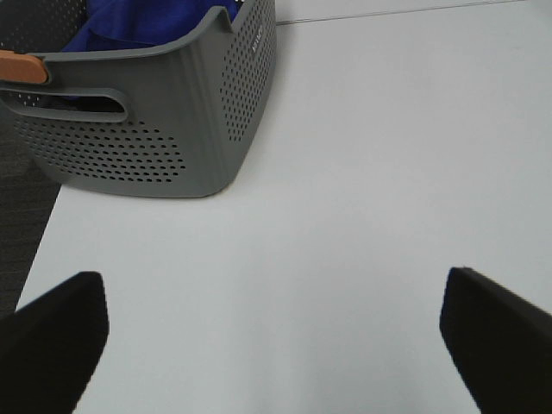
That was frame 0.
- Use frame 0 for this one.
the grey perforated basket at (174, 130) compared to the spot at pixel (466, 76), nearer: The grey perforated basket at (174, 130)
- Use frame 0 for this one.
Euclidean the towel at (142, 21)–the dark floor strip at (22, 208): 1183 millimetres
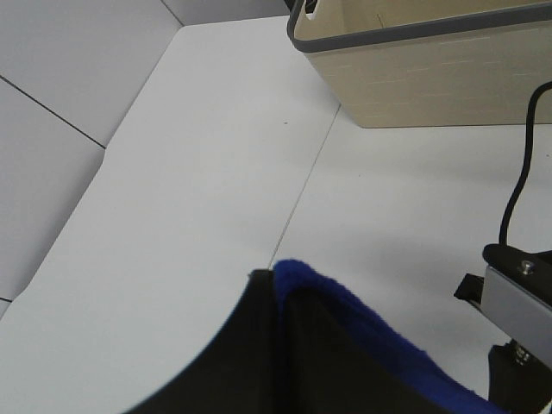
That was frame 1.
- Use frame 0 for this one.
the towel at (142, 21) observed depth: 553 millimetres
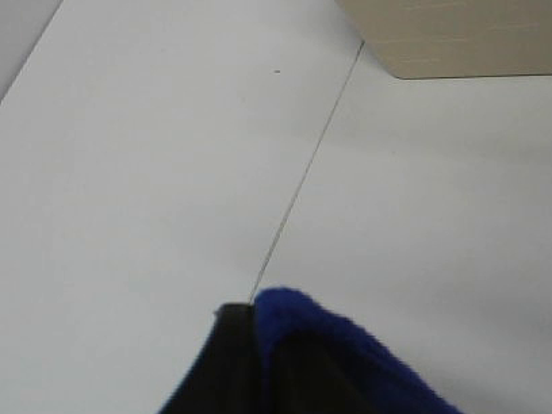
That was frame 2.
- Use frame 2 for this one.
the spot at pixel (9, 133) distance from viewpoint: 992 millimetres
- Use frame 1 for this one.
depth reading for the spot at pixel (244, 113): 857 millimetres
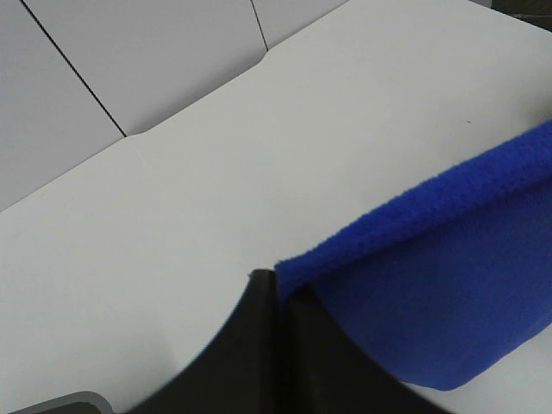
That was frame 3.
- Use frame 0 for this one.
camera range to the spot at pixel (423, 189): 448 millimetres
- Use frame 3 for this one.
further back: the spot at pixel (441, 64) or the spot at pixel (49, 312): The spot at pixel (441, 64)
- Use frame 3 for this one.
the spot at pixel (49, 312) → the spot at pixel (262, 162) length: 456 millimetres
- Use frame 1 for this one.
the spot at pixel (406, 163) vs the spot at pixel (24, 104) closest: The spot at pixel (406, 163)
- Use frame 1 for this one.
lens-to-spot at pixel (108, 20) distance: 1020 millimetres
